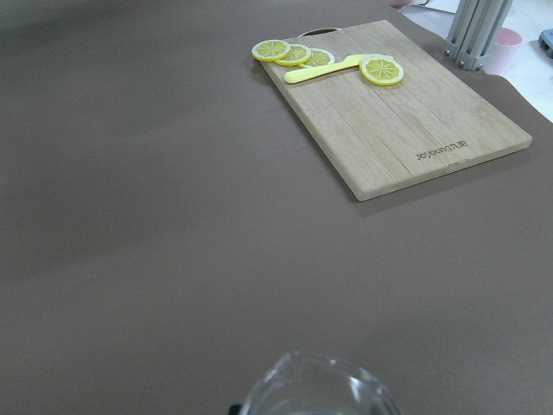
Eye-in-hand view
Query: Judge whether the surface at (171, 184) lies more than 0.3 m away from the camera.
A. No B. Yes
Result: B.
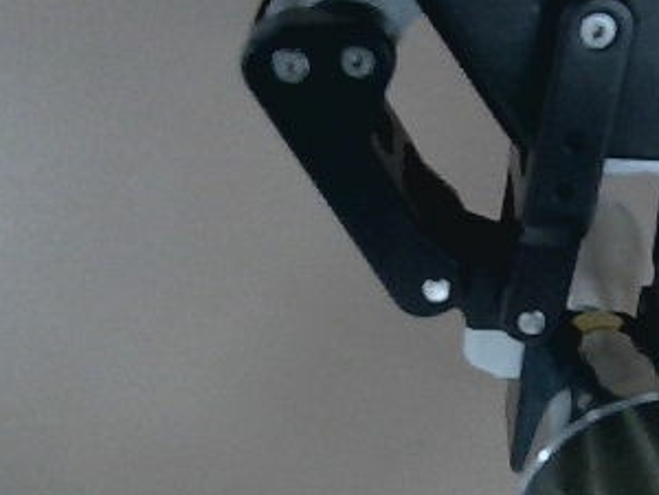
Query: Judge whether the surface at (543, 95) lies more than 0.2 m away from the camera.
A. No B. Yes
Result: A.
